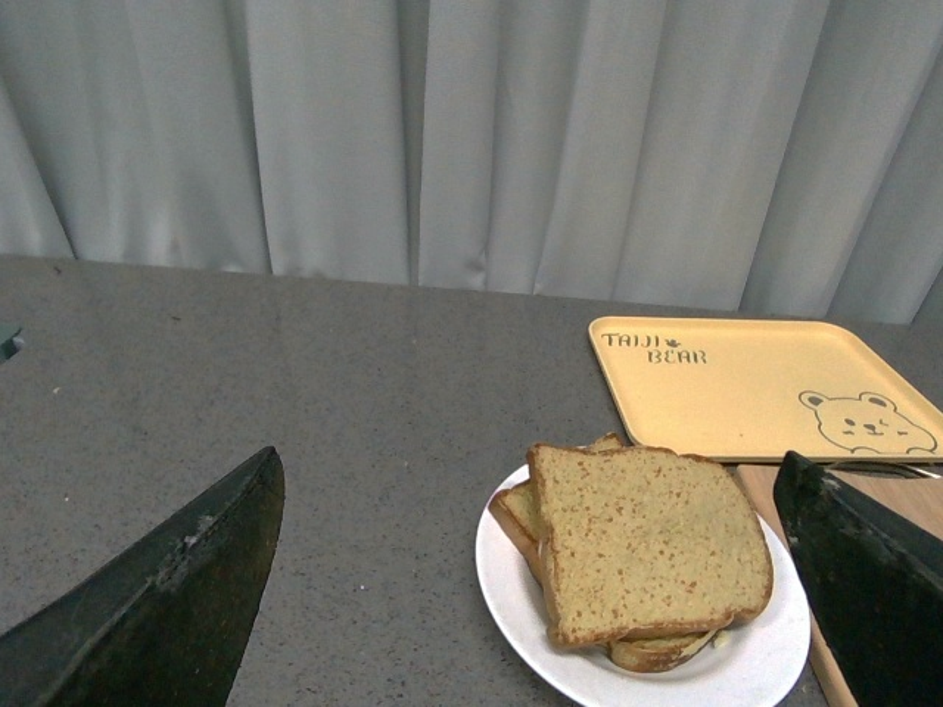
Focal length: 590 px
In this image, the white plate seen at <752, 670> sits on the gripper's right.
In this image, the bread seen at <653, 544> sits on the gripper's right.
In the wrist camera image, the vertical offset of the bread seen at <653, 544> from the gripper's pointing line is 19.5 centimetres down.
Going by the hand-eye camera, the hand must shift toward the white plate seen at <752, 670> down.
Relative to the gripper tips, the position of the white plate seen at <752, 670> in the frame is lower.
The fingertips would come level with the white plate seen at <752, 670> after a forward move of 11.2 centimetres.
